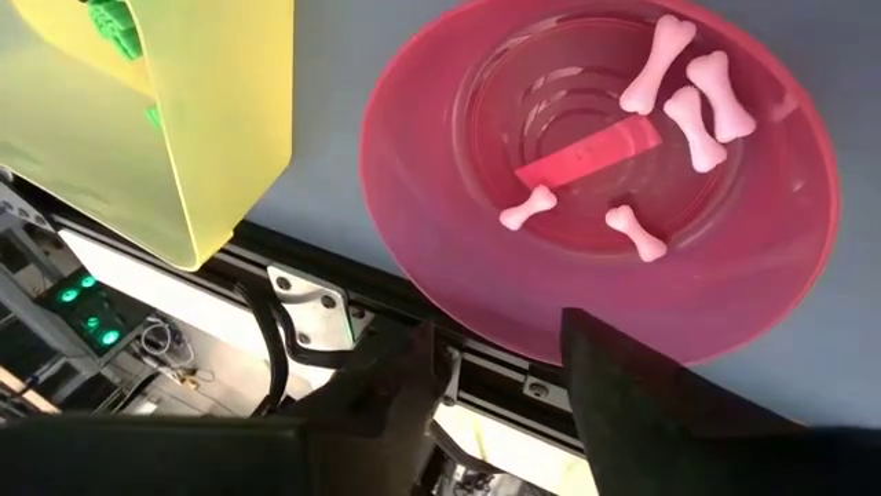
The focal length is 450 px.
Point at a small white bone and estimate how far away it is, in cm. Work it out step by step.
Position in the image: (543, 199)
Opposite edges: (505, 225), (551, 192)
Span in pixels = √((551 − 505)² + (225 − 192)²) = 57 px
Physical span ≈ 2.1 cm
Distance from the camera = focal length × physical span / span in pixels = 450 × 2.1 / 57 = 16.6 cm
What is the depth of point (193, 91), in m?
0.13
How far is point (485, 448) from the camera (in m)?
0.34
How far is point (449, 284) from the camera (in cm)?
16.2
